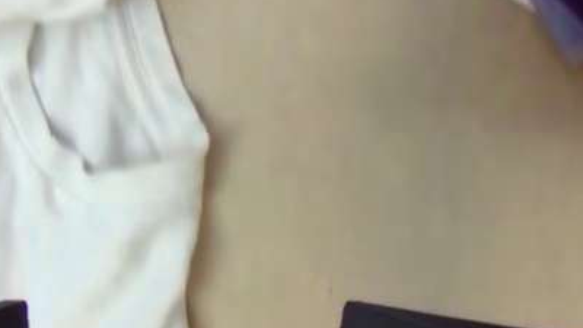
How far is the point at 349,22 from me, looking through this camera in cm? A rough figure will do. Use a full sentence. The point at 349,22 appears at a camera distance of 22 cm.
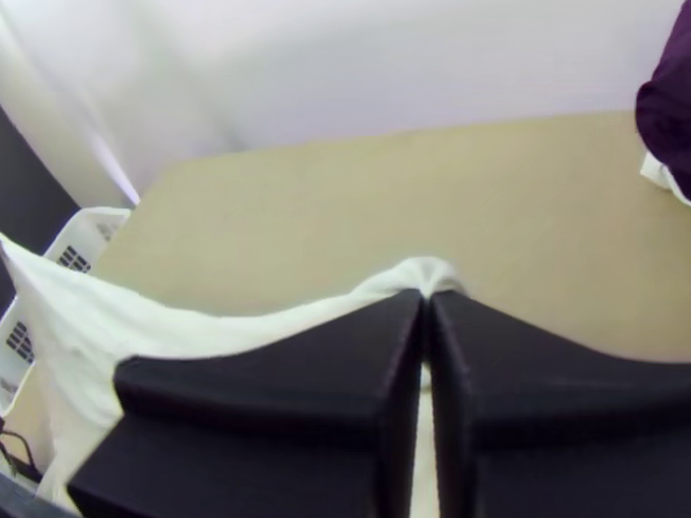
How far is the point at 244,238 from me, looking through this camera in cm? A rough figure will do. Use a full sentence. The point at 244,238 appears at a camera distance of 58 cm.
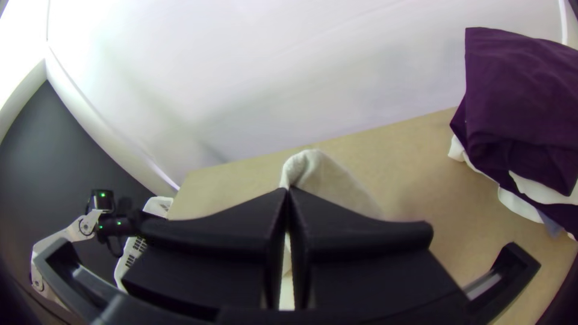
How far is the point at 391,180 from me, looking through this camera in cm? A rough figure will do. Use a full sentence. The point at 391,180 appears at a camera distance of 31 cm.
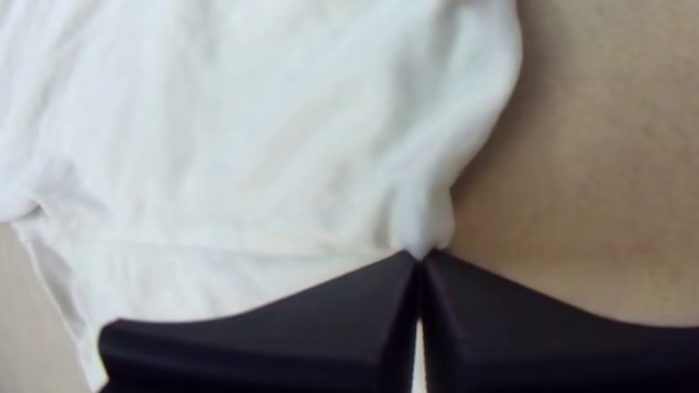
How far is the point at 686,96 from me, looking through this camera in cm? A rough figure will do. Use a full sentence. The point at 686,96 appears at a camera distance of 9 cm.
